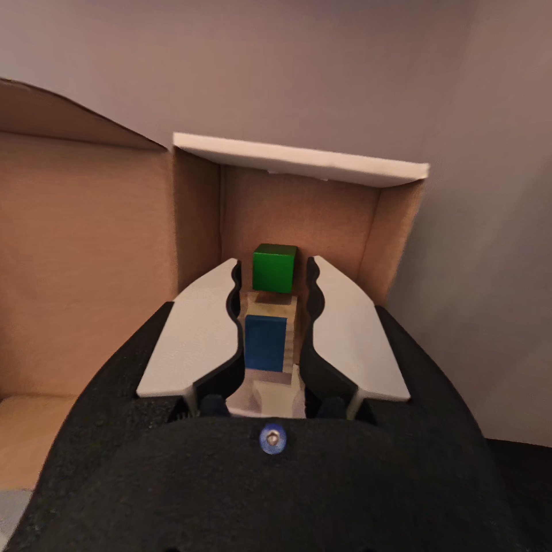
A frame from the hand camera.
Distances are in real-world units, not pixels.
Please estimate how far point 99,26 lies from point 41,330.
Around 172 millimetres, point to point.
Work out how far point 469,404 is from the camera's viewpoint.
It's about 188 millimetres away.
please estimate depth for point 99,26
130 millimetres.
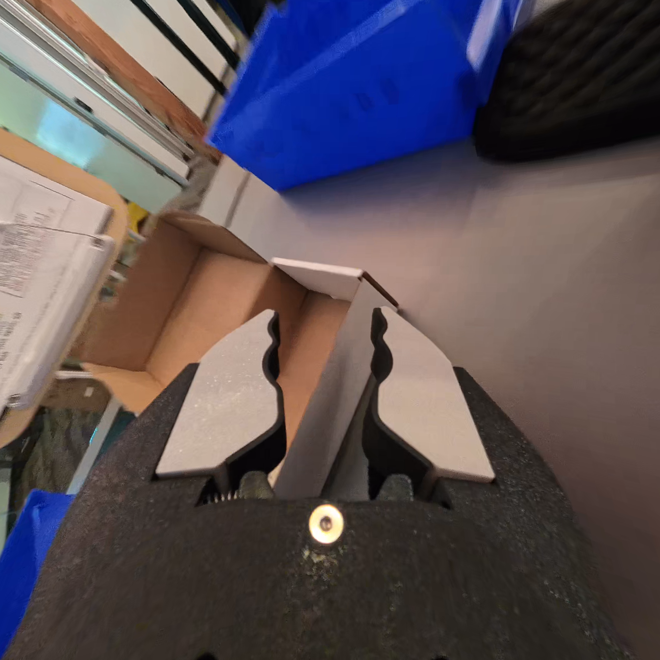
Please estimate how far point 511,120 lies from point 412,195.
Around 78 millimetres, point to point.
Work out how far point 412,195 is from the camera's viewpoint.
It's about 241 millimetres away.
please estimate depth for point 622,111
147 millimetres.
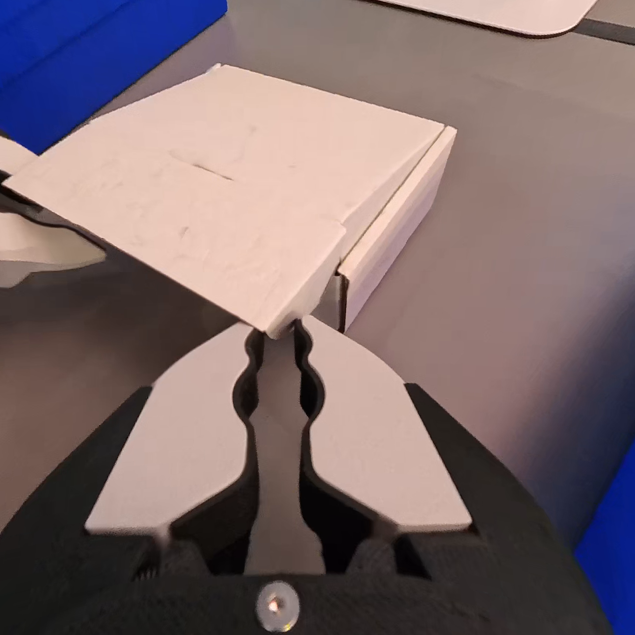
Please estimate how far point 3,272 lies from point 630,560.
Around 268 millimetres, point to point.
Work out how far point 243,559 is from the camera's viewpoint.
It's about 150 millimetres away.
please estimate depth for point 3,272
173 millimetres.
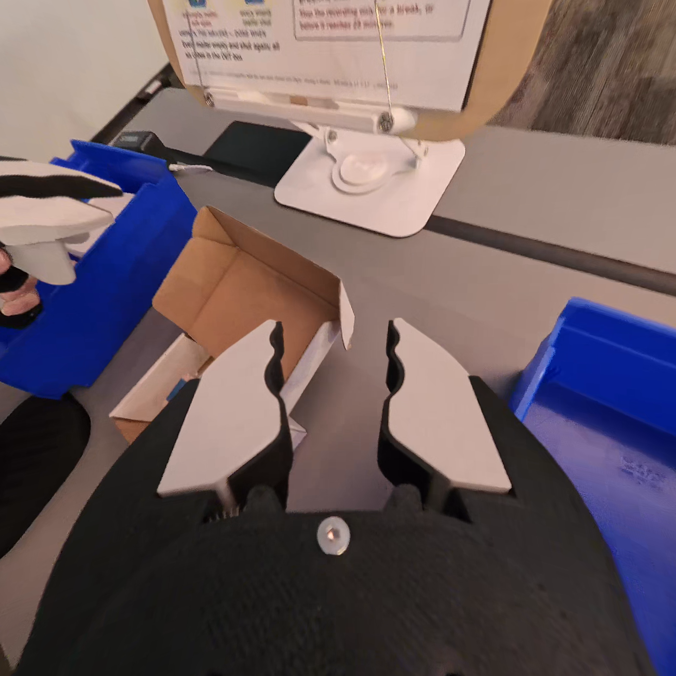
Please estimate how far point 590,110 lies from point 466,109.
Around 1651 millimetres, point to point.
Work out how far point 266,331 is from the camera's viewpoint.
It's about 117 millimetres away.
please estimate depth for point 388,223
341 millimetres.
